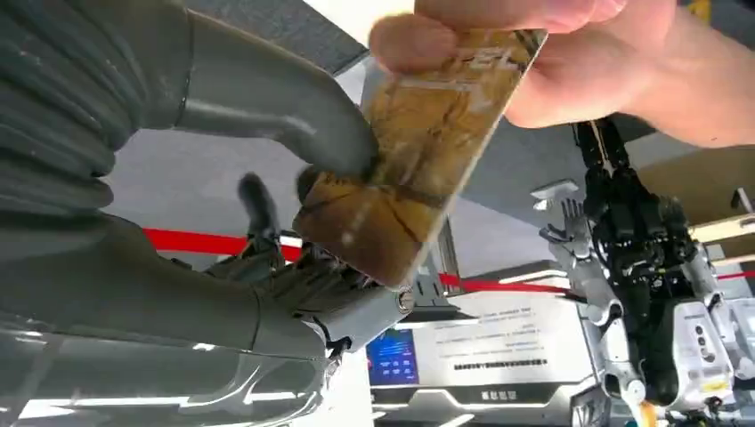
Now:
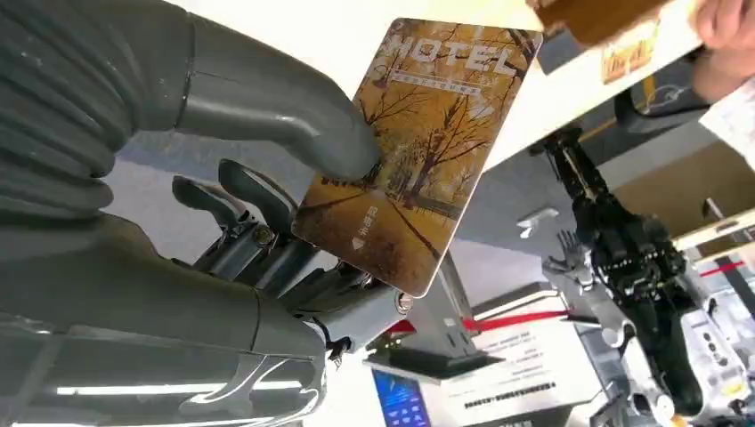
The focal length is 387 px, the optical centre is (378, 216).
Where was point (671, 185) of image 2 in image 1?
[705, 172]
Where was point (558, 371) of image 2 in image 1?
[551, 349]
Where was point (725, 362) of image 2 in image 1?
[711, 358]
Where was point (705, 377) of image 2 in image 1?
[686, 370]
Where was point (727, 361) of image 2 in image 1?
[715, 358]
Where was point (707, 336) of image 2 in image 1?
[699, 330]
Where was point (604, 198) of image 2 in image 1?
[622, 172]
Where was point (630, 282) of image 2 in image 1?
[629, 262]
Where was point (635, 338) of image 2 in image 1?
[620, 319]
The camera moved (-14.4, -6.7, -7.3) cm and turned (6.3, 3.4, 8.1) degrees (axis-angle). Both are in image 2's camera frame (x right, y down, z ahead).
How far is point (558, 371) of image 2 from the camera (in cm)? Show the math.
Same point in image 1: (551, 349)
Lens distortion: small
With the camera's turn undone = (551, 349) rotated by (-6.3, -3.4, -8.1) degrees = (551, 369)
Shift in x = 551 − 558 = -7 px, too small to triangulate
Estimated depth ≈ 644.0 cm
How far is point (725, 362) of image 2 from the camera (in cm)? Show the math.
Same point in image 1: (711, 358)
Lens distortion: small
With the camera's turn undone = (711, 358) rotated by (-6.3, -3.4, -8.1) degrees = (704, 352)
Shift in x = 704 − 725 = -21 px
Pixels from centre = 704 − 378 = 326 px
Depth = (focal length × move right − pixels from centre × move ahead) / shift = (387 × (-14.4) − 326 × (-7.3)) / (-21) = (-5572.8 − (-2379.8)) / (-21) = -3193 / (-21) = 152.0 cm
